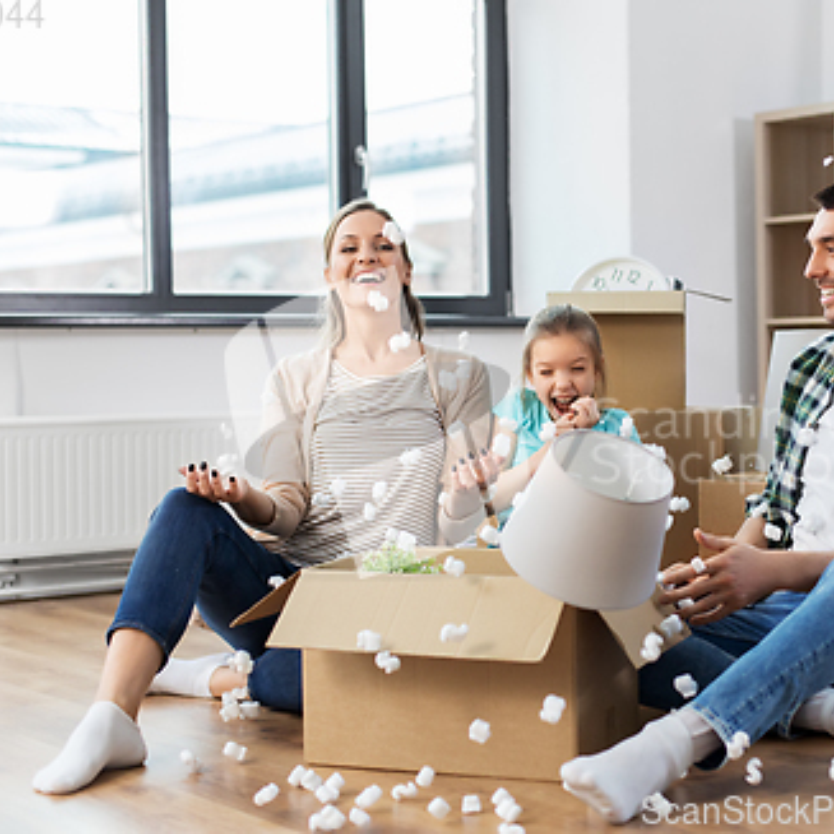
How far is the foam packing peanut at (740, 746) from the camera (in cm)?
150.3
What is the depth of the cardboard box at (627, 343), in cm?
311.5
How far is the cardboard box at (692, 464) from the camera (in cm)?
314.5
